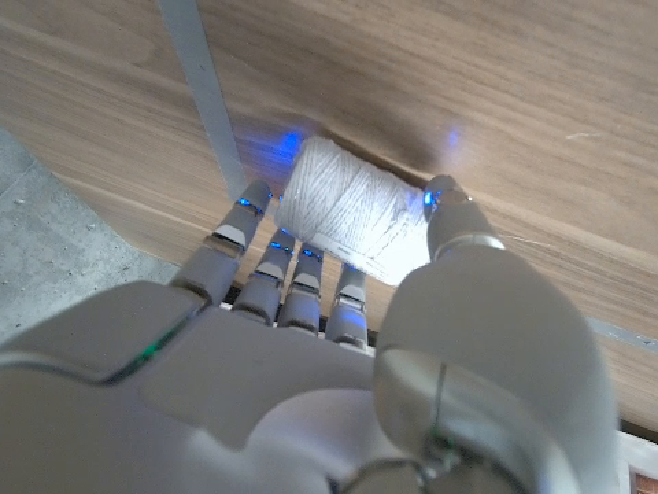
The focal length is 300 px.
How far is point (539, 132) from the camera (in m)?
0.126
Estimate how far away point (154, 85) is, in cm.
17.0
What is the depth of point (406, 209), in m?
0.146
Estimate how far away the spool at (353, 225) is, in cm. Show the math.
True span: about 4.5 cm
Opposite edges: (337, 257), (382, 171)
Span in pixels = sqrt((382 - 337)^2 + (257 - 171)^2) = 97 px
Distance = focal length * true span / span in pixels = 300 * 4.5 / 97 = 13.9 cm
